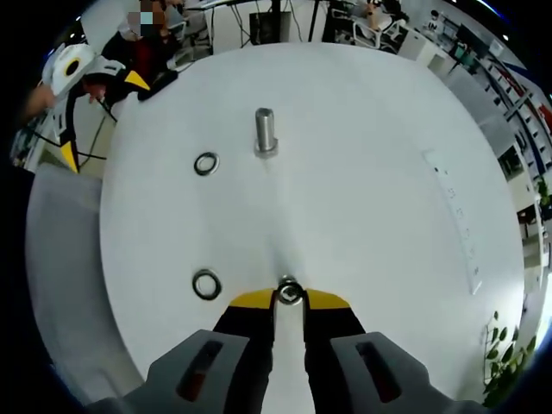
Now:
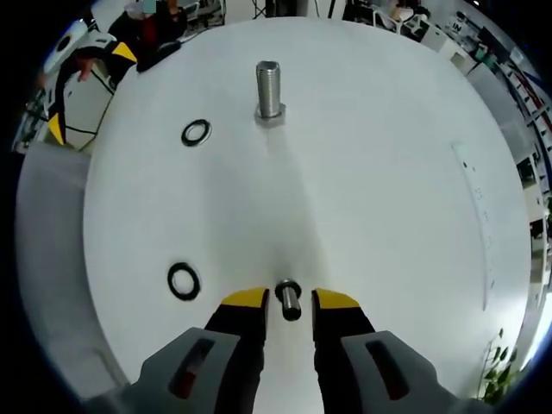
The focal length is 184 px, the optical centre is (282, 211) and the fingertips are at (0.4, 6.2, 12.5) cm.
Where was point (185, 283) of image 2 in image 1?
[208, 286]
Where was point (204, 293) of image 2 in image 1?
[224, 293]
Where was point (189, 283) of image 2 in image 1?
[211, 285]
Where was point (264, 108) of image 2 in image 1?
[262, 143]
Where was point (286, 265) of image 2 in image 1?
[286, 268]
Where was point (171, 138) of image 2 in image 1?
[183, 169]
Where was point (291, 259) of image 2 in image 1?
[289, 263]
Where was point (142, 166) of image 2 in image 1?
[159, 192]
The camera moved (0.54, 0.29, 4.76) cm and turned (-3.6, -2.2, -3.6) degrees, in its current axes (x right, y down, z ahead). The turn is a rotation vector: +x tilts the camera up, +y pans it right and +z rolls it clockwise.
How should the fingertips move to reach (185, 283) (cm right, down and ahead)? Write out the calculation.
Same point in image 1: (208, 286)
Lens distortion: too large to triangulate
Estimated depth ≈ 13.6 cm
Right of the camera ≈ -8.5 cm
Down from the camera ≈ 6.3 cm
From the fingertips = (right, down, depth) - fingertips = (-8.5, 6.3, 13.6) - (0.4, 6.2, 12.5) = (-8.9, 0.1, 1.1) cm
If I closed now, would that point be between the fingertips? no
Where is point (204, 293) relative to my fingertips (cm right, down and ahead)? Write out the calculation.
Same point in image 1: (224, 293)
Lens distortion: significant, but it mostly cancels in the depth
Corrected for the turn = (224, 293) rotated by (3.6, 2.2, 3.6) degrees = (229, 275)
Disparity in x = 229 - 204 = 25 px
Pixels from centre = 229 - 282 = -53 px
Depth = (focal length * move right - pixels from centre * move ahead) / disparity = (184 * 0.54 - (-53) * 4.76) / 25 = (99.36 - (-252.28)) / 25 = 351.64 / 25 = 14.1 cm
Right of the camera ≈ -6.9 cm
Down from the camera ≈ 7.4 cm
From the fingertips = (right, down, depth) - fingertips = (-6.9, 7.4, 14.1) - (0.4, 6.2, 12.5) = (-7.3, 1.2, 1.6) cm
If I closed now, would that point be between the fingertips? no
